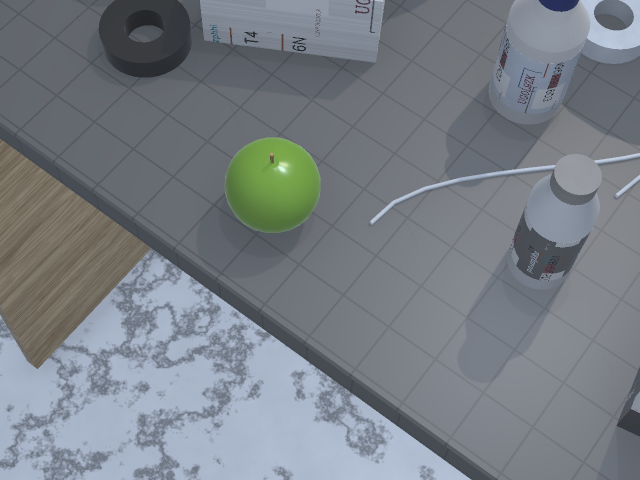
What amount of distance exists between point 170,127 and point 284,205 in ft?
0.460

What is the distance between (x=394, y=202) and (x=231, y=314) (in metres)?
0.837

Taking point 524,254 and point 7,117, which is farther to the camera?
point 7,117

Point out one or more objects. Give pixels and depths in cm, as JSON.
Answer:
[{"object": "bottle", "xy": [555, 223], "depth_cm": 70.2}]

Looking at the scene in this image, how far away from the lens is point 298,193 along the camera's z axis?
752mm

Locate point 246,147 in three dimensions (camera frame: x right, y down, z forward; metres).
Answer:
(-0.052, -0.065, 0.767)

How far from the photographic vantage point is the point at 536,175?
32.48 inches

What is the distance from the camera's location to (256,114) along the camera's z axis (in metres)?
0.844

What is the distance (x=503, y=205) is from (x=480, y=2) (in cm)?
19.2

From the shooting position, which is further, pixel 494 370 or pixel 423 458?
pixel 423 458

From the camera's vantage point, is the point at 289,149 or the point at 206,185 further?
the point at 206,185

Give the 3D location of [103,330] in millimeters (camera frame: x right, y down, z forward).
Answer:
(-317, 132, 1595)

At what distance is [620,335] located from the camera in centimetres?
76.6

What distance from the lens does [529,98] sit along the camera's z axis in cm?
81.6

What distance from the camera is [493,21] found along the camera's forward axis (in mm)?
892

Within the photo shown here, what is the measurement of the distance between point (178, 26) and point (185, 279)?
2.678ft

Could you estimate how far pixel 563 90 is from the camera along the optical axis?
0.820m

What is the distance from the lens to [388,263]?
0.788 metres
